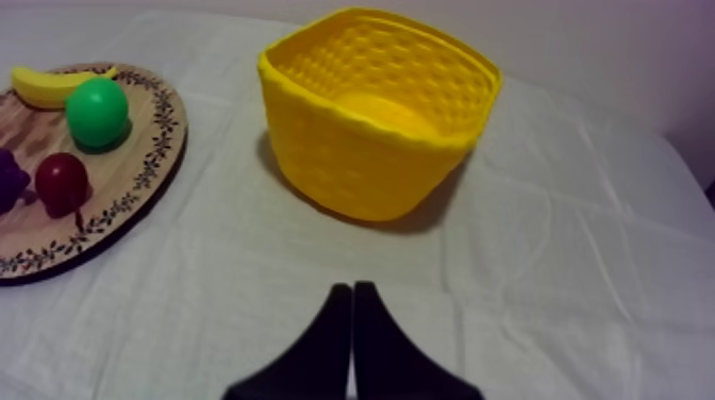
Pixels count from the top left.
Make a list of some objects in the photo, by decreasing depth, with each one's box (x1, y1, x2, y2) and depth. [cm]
1. yellow basket: [259, 9, 501, 221]; 45.0 cm
2. yellow toy banana: [12, 67, 117, 110]; 32.7 cm
3. round wooden tray: [0, 63, 188, 285]; 30.0 cm
4. green ball: [66, 78, 129, 149]; 29.7 cm
5. red toy fruit: [35, 153, 89, 226]; 25.0 cm

